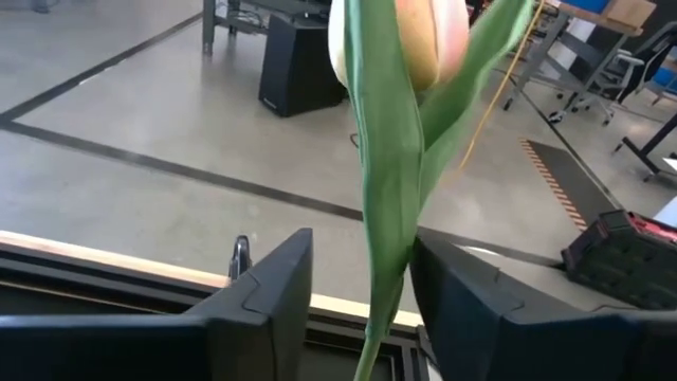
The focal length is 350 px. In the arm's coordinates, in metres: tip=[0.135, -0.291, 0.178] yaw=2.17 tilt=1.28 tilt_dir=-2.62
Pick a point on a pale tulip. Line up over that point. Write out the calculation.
Pale tulip: pixel (424, 42)
Spot straight below the gripper: (369, 246)
Error right in the picture ≈ -0.005 m (measured in the arm's xy plane; from this camera angle, the point appears right of the landing spot)
Error up in the picture ≈ 0.006 m
Picture right, in the arm's axes = (cos(yaw), sin(yaw)) = (cos(2.17), sin(2.17)) = (-0.564, 0.826)
Picture up, in the arm's axes = (-sin(yaw), cos(yaw)) = (-0.826, -0.564)
Move = error right × picture right + error up × picture up = -0.005 × (-0.564, 0.826) + 0.006 × (-0.826, -0.564) = (-0.002, -0.008) m
Target = tip + move = (0.135, -0.291) + (-0.002, -0.008) = (0.133, -0.299) m
Length of the move = √((-0.002)² + (-0.008)²) = 0.008 m
Lined up before moving (within 0.02 m)? 0.008 < 0.02, so yes
